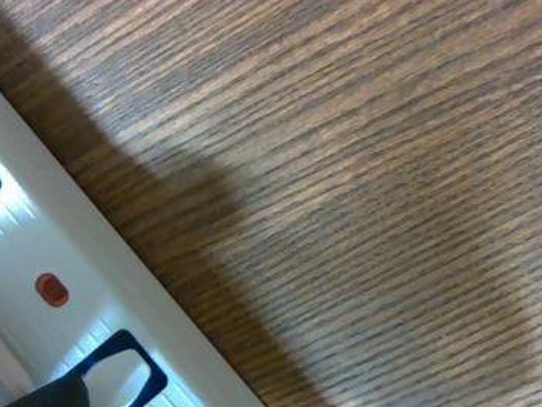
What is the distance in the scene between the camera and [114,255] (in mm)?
121

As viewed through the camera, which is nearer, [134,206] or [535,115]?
[535,115]

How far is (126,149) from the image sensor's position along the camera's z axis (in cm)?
12.4

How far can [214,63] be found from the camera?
11.4cm

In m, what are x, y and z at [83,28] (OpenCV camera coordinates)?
(-0.043, -0.041, 0.122)

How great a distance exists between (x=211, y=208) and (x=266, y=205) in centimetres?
1.4

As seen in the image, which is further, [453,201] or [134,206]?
[134,206]

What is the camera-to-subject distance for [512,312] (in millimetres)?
102

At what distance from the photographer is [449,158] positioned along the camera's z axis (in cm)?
10.2

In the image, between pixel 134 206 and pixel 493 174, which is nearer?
pixel 493 174

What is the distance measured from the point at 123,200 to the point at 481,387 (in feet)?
0.312

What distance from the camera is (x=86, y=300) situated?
0.367 ft

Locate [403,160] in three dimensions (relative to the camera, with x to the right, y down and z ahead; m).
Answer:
(0.029, -0.009, 0.105)

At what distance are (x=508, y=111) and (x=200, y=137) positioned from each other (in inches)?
2.66

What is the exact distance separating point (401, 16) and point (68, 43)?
7.8 centimetres

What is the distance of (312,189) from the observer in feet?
0.366

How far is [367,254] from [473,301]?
0.025m

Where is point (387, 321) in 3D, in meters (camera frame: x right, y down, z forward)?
(0.027, 0.027, 0.111)

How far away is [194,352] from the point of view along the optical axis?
0.117 m

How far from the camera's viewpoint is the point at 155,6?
0.382 ft

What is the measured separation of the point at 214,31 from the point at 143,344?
7.0 centimetres
